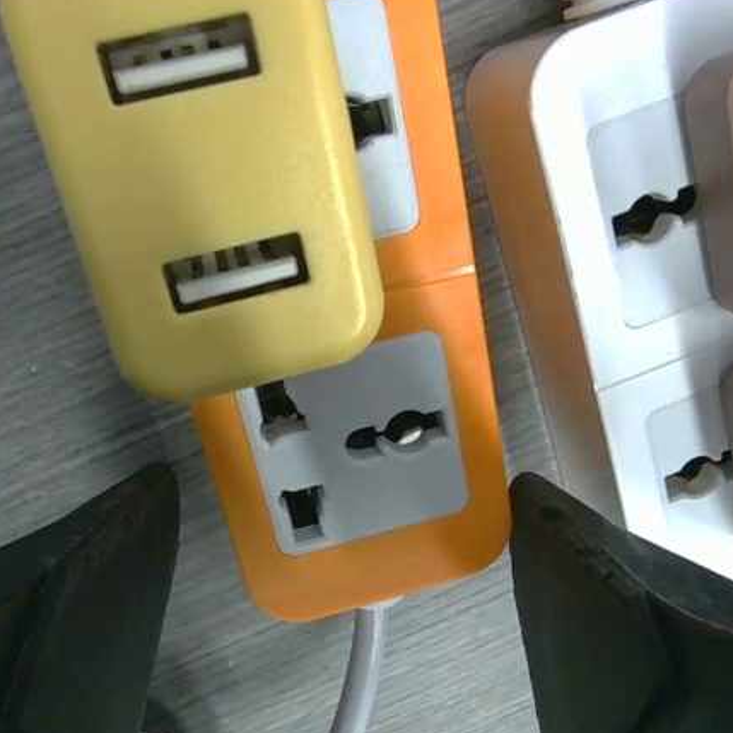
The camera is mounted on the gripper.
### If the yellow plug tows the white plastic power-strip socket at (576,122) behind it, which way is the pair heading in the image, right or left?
Left

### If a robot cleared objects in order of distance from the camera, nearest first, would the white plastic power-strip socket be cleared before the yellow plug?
No

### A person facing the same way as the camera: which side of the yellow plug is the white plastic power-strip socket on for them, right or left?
Right

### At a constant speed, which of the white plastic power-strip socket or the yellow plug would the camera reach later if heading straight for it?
The white plastic power-strip socket

